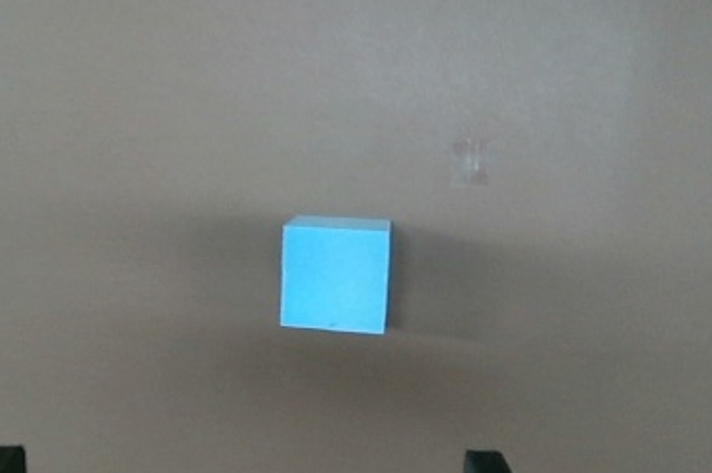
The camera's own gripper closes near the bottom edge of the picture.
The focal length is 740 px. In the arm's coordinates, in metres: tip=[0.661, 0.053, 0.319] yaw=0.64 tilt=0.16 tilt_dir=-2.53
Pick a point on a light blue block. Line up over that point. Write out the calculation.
Light blue block: pixel (336, 256)
Going straight down, the gripper lands at: (353, 246)
Gap right in the picture ≈ -0.010 m
Gap up in the picture ≈ -0.006 m
Picture right, in the arm's axes = (cos(yaw), sin(yaw)) = (cos(0.64), sin(0.64)) = (0.802, 0.597)
Picture up, in the arm's axes = (-sin(yaw), cos(yaw)) = (-0.597, 0.802)
Move = gap right * picture right + gap up * picture up = -0.010 * (0.802, 0.597) + (-0.006) * (-0.597, 0.802) = (-0.004, -0.011) m
Goal = tip + move = (0.661, 0.053) + (-0.004, -0.011) = (0.657, 0.042) m
Distance to move = sqrt((-0.004)^2 + (-0.011)^2) = 0.012 m
Lined up before the move (within 0.02 m)? 0.012 < 0.02, so yes
